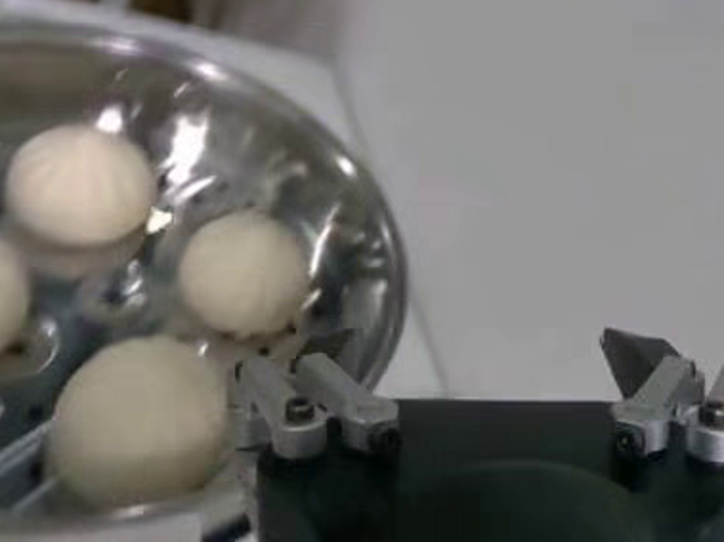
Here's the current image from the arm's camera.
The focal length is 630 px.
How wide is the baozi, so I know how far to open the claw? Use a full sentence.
To grasp the baozi, the gripper must open about 73 mm.

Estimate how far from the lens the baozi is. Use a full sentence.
From the viewpoint of this photo, the baozi is 353 mm away.

